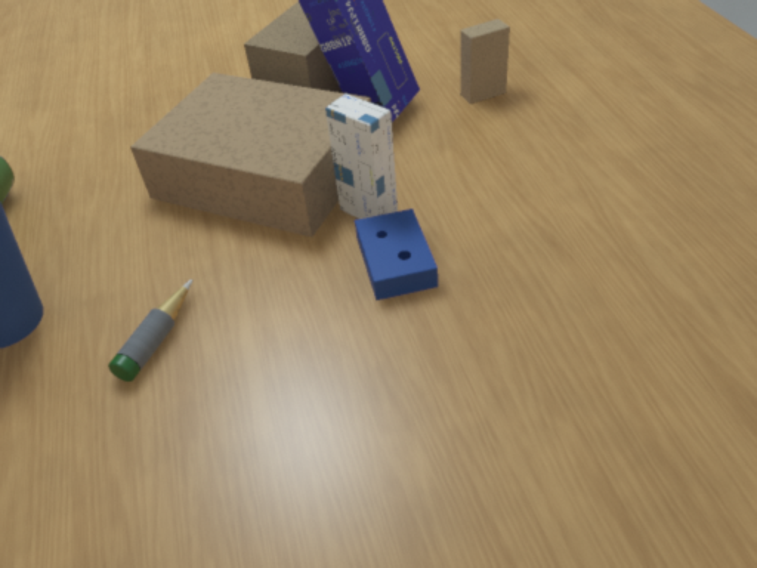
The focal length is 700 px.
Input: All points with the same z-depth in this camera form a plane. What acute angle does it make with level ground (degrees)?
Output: 45 degrees
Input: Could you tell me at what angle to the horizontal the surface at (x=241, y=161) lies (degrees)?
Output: 2 degrees
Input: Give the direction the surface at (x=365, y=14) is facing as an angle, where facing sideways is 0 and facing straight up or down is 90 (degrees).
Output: 22 degrees
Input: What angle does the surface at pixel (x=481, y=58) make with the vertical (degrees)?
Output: 0 degrees
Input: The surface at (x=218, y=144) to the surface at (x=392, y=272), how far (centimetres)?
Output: 18.3 cm
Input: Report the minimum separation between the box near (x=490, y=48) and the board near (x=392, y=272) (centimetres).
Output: 18.0 cm
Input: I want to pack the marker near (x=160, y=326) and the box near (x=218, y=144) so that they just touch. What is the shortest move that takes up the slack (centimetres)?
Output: 7.8 cm
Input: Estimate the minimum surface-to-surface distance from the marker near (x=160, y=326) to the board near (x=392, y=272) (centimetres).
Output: 12.5 cm
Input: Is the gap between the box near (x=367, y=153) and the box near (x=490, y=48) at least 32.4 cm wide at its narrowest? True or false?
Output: False
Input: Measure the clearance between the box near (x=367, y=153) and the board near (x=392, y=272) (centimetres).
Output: 0.5 cm
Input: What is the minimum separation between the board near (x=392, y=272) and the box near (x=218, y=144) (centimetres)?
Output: 3.3 cm
